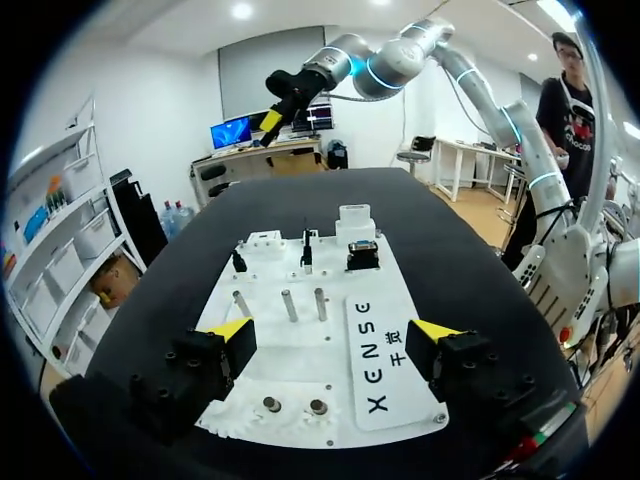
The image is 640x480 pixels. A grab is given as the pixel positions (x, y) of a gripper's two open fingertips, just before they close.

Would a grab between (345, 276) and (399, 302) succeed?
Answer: No

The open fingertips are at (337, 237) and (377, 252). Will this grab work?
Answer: No

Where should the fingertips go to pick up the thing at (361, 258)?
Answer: [[342, 253], [387, 275]]

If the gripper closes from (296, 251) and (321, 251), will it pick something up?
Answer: Yes

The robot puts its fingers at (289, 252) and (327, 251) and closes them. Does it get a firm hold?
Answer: Yes

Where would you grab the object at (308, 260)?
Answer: [[298, 253], [318, 252]]

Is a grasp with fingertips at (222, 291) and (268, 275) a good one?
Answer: No

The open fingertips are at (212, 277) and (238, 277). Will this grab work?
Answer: No

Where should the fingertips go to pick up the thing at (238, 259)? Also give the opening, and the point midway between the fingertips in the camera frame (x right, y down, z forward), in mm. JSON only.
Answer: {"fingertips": [[229, 269], [256, 272]], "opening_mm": 45, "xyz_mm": [-118, 36, 267]}

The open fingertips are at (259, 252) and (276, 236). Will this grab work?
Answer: Yes

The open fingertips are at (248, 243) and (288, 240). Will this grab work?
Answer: Yes

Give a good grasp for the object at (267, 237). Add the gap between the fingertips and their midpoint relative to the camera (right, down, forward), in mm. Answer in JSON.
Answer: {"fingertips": [[242, 246], [290, 240]], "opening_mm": 84, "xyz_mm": [-105, -1, 336]}

